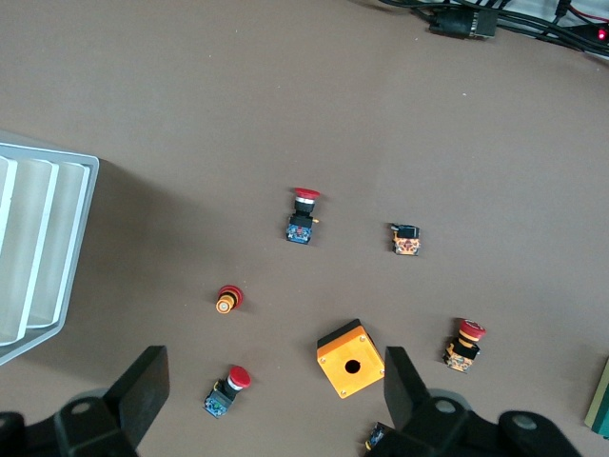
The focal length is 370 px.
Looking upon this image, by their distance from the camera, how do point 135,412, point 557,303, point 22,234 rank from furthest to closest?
point 557,303 → point 22,234 → point 135,412

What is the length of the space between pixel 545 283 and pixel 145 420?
61.3 cm

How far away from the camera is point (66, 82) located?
538 mm

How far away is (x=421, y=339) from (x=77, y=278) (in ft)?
1.804

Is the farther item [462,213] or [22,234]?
[462,213]

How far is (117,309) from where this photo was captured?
22.89 inches

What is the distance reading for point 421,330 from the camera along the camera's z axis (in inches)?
22.82

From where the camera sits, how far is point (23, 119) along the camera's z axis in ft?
1.789

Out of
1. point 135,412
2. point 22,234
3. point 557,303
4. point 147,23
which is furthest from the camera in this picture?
point 557,303

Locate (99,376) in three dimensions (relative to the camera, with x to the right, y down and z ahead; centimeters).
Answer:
(-33.8, 23.4, 59.6)

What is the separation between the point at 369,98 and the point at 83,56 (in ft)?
1.387

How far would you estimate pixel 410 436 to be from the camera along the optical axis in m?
0.088

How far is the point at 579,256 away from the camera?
562 mm

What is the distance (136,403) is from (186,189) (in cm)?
46.8

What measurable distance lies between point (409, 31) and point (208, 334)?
0.545 meters

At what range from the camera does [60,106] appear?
54.3 cm

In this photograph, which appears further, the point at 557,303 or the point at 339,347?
the point at 557,303

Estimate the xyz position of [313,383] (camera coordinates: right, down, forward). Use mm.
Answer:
(10, 242, 593)

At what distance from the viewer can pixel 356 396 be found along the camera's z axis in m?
0.595

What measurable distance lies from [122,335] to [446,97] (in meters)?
0.619

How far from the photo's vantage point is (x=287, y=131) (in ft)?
1.785

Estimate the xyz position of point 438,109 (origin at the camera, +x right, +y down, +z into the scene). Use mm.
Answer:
(192, -180, 537)

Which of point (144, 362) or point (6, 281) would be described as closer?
point (144, 362)
